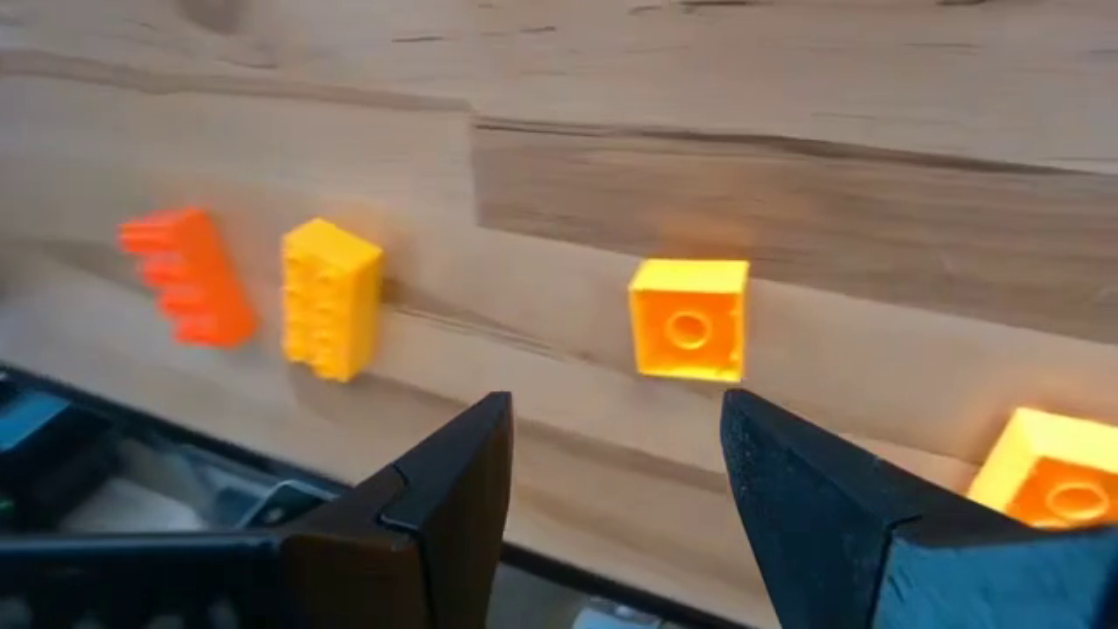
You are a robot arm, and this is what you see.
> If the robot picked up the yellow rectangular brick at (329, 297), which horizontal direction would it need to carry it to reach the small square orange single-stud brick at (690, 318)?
right
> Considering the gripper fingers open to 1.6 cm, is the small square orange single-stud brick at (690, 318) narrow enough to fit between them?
no
